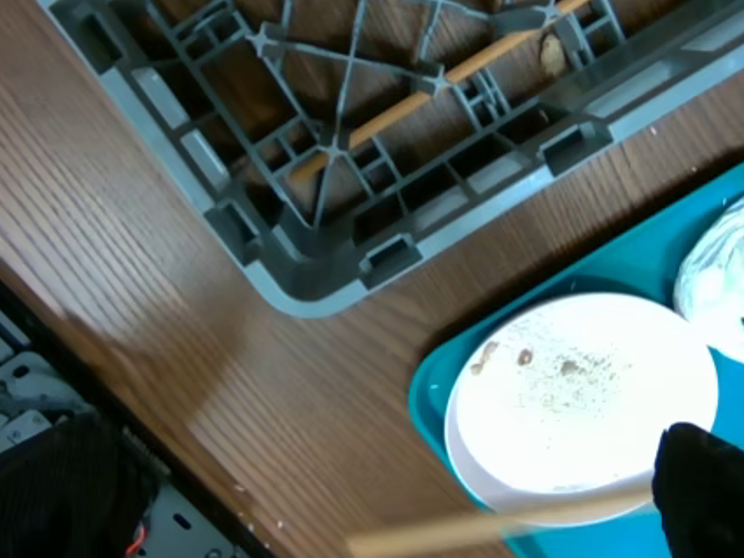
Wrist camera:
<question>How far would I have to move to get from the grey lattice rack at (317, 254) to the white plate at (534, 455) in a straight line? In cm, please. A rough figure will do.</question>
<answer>23 centimeters</answer>
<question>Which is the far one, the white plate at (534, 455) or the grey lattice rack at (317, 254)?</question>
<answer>the white plate</answer>
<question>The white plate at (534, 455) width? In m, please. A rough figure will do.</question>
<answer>0.18 meters</answer>
